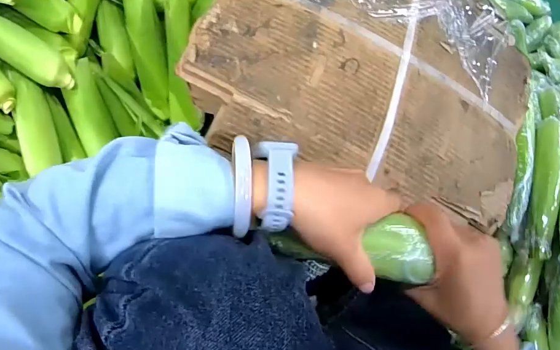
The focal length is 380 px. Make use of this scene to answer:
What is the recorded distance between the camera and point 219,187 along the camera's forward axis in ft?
0.777

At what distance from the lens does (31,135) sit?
16.61 inches

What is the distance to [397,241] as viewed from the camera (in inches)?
11.55

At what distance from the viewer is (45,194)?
220 millimetres

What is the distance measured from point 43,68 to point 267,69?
30.9cm

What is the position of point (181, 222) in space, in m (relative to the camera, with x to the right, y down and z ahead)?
(-0.061, 0.030, 0.232)

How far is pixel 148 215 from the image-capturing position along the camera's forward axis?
0.753 feet

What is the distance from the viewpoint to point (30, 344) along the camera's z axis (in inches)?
5.32

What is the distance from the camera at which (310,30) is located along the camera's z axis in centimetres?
40.6

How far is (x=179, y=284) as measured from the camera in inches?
6.38

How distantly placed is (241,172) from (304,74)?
0.203m

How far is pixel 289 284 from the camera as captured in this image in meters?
0.176

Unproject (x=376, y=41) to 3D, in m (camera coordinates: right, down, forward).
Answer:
(0.122, -0.151, 0.423)

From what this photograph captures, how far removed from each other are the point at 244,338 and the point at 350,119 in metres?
0.309

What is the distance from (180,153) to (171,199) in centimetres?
3.2

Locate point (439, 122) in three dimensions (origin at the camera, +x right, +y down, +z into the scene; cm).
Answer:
(20.0, -5.5, 43.4)
